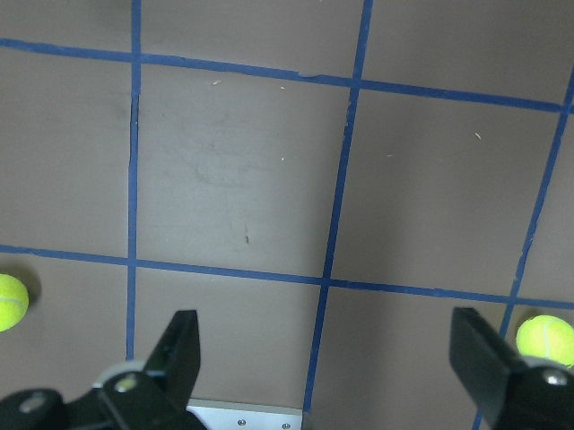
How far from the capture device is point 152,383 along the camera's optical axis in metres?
0.10

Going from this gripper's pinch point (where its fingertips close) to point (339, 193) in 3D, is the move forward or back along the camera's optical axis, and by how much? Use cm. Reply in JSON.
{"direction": "forward", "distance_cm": 33.4}

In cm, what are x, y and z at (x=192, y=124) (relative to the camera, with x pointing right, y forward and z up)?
(-11.4, 47.0, 9.9)

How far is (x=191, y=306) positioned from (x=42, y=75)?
31.4cm

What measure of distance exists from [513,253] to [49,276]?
57.3cm

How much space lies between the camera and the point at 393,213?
50.1 cm

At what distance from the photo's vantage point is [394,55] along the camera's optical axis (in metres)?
0.45

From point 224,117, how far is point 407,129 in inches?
8.13

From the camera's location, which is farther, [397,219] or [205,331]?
[205,331]

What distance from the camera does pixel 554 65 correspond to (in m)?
0.46

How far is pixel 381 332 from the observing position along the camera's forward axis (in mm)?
544

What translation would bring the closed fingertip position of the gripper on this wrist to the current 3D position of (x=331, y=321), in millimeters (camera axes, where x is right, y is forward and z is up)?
(36, 379, -100)

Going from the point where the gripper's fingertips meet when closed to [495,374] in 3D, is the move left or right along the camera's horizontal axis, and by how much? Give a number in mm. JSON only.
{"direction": "right", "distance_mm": 42}

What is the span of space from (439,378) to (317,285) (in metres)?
0.22

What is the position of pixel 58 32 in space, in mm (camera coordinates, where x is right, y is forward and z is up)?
(-250, 443, 192)

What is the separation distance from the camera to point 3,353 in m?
0.55

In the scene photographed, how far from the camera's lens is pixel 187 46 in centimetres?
44.8

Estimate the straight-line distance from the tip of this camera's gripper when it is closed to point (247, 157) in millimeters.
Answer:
344

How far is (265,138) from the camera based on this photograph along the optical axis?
1.560 ft

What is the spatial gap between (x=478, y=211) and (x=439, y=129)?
11.2 centimetres

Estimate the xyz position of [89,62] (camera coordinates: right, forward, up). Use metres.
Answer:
(-0.221, 0.451, 0.163)

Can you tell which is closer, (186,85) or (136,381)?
(136,381)

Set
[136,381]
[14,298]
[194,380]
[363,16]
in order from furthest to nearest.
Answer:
[14,298] → [363,16] → [194,380] → [136,381]

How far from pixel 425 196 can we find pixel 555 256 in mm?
186

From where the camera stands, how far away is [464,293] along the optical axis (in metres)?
0.53

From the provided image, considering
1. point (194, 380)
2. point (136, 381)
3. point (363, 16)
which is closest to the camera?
point (136, 381)

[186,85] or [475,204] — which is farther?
[475,204]
